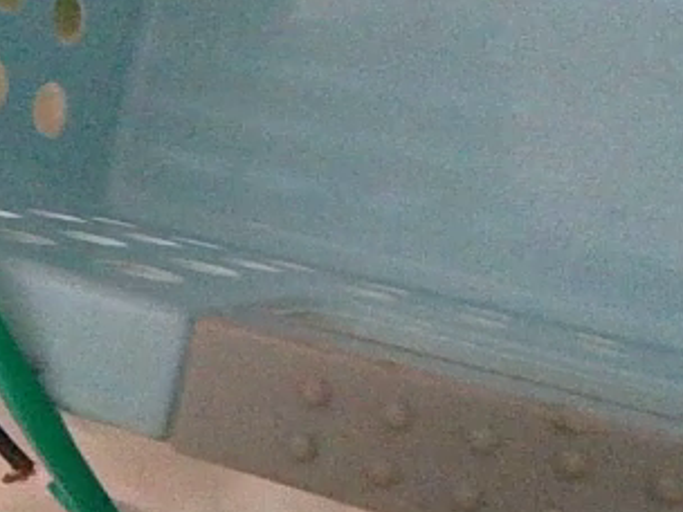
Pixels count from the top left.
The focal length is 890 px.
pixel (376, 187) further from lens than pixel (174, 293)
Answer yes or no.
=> yes
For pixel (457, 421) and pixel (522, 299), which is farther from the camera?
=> pixel (522, 299)
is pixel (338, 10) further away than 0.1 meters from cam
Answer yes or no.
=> yes
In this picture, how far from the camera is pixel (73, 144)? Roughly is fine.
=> around 0.15 meters
